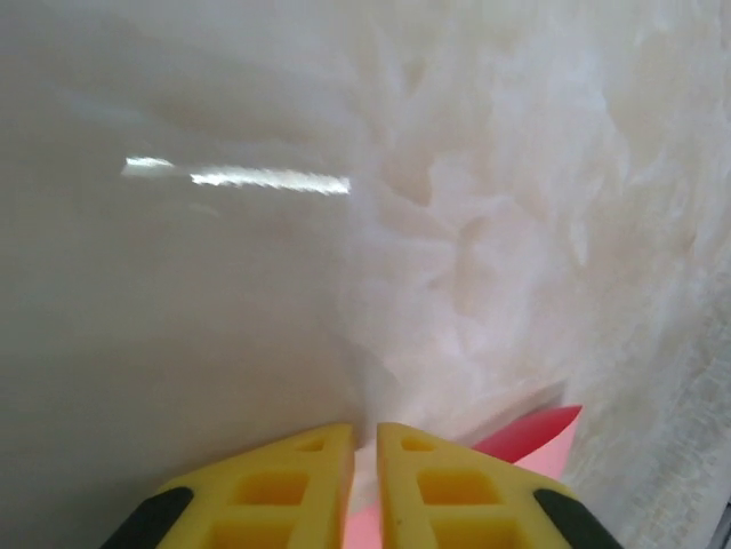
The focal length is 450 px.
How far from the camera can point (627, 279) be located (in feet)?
0.486

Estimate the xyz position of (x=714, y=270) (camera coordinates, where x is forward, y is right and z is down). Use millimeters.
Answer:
(204, 163, -4)

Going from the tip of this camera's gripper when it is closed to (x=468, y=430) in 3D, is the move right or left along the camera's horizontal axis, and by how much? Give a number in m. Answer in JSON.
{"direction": "right", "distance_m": 0.028}

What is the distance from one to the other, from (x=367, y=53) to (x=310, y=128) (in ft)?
0.046

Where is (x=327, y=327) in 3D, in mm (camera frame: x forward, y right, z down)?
(77, -5, 8)

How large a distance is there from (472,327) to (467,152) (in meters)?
0.040

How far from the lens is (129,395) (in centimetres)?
6.0

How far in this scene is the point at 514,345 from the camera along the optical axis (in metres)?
0.117

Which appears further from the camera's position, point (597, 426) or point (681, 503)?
point (681, 503)

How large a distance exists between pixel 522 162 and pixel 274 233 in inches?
2.24

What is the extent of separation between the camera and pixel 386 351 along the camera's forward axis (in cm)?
8.8

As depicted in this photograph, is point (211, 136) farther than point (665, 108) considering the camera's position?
No

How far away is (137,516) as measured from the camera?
0.057 m

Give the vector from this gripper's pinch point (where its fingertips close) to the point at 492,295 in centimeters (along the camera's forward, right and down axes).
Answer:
(1.0, 3.0, -3.0)

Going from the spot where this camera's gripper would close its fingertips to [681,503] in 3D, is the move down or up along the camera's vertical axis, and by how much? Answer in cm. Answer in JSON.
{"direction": "down", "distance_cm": 13.3}

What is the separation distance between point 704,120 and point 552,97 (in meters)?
0.086

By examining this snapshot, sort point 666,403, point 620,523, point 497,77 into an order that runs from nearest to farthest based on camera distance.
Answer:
point 497,77 → point 666,403 → point 620,523

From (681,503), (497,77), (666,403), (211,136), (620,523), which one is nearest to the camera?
(211,136)

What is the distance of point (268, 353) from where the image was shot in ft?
0.235

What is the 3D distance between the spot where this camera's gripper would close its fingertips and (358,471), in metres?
0.007

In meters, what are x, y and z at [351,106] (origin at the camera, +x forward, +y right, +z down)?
(0.066, -0.001, -0.025)

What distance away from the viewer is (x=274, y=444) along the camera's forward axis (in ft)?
0.257

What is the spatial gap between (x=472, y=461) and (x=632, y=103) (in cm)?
9.7

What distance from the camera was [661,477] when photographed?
0.268 metres

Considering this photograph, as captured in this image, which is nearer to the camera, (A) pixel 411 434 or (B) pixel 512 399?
(A) pixel 411 434

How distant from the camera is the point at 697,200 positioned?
16.3cm
